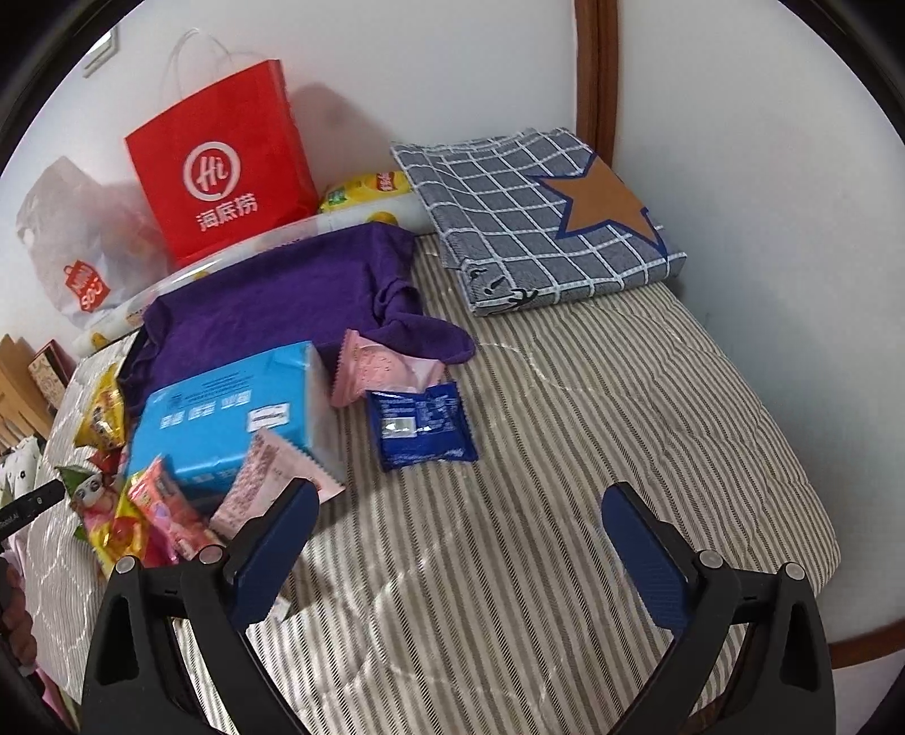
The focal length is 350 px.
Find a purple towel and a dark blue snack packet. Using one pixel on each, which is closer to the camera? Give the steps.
Purple towel: pixel (322, 286), depth ≈ 33.7 cm
Dark blue snack packet: pixel (413, 427), depth ≈ 20.3 cm
Depths: 20.3 < 33.7
Closer to the camera: dark blue snack packet
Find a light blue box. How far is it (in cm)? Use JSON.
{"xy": [202, 422], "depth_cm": 17.0}
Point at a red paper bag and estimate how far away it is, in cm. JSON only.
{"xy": [221, 167], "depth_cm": 29.1}
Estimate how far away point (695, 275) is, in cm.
39.4
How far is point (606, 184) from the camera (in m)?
0.355
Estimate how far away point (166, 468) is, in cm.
14.9
